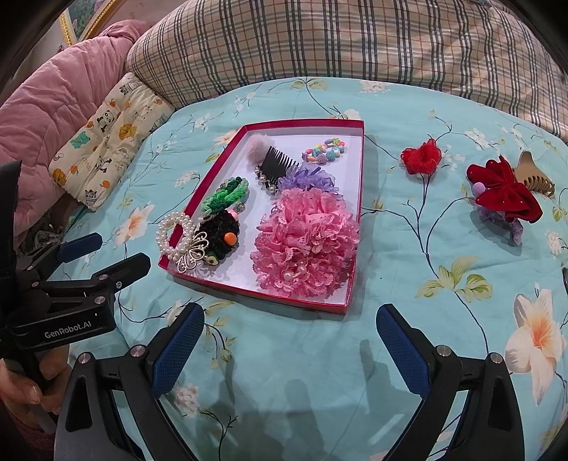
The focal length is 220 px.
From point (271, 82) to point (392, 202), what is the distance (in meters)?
0.404

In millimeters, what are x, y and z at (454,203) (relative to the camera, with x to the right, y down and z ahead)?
(187, -45, 191)

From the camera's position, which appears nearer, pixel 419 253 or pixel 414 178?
pixel 419 253

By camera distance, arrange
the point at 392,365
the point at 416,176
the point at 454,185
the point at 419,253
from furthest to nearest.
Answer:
the point at 416,176 > the point at 454,185 > the point at 419,253 > the point at 392,365

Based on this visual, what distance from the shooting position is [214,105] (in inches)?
18.17

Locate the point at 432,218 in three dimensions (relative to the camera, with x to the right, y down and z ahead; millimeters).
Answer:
(150, -25, 191)

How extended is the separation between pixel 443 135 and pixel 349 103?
0.586 ft

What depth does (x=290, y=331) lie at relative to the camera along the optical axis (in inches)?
6.89

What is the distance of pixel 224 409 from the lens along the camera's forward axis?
14.3cm

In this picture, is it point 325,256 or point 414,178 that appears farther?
point 414,178

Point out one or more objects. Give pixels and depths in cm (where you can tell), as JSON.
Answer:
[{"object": "red bow", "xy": [504, 193]}, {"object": "red-rimmed white box", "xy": [356, 199]}, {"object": "pink quilt", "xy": [46, 106]}, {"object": "pink lace scrunchie", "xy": [307, 245]}, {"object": "small red scrunchie", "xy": [421, 157], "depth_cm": 22.2}]

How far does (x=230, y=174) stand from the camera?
320 millimetres

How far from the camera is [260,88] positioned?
41.0 centimetres

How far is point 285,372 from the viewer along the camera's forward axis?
15.0cm

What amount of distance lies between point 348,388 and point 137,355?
13.1 cm

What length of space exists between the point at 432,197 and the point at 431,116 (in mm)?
190

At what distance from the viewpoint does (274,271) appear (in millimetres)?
176

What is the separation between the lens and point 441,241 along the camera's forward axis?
0.174m
